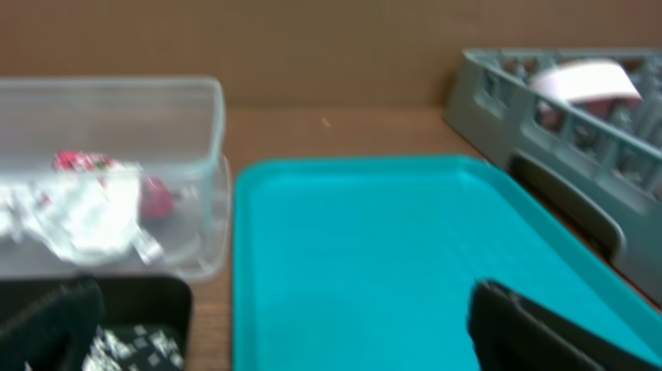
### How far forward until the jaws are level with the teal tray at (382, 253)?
About 20.0 cm

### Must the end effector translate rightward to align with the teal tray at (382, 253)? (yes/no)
Yes

